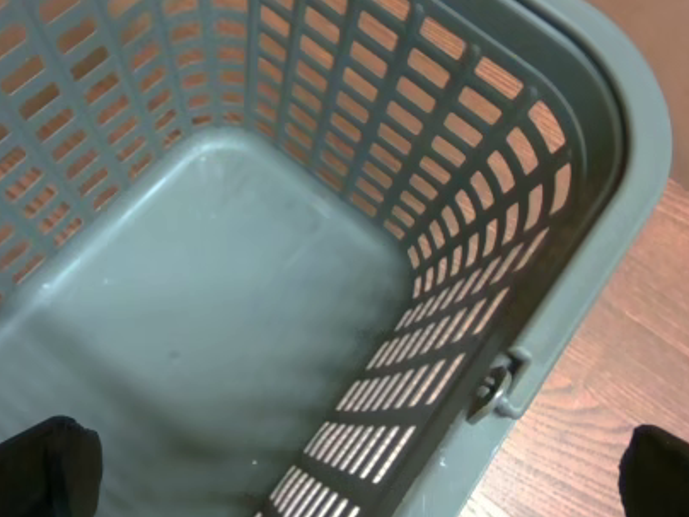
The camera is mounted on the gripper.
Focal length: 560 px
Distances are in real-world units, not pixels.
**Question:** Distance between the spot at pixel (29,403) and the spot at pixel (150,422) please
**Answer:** ~0.085 m.

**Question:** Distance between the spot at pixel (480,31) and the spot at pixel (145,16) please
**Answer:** ~0.208 m.

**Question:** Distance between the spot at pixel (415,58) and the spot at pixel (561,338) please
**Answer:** ~0.272 m.

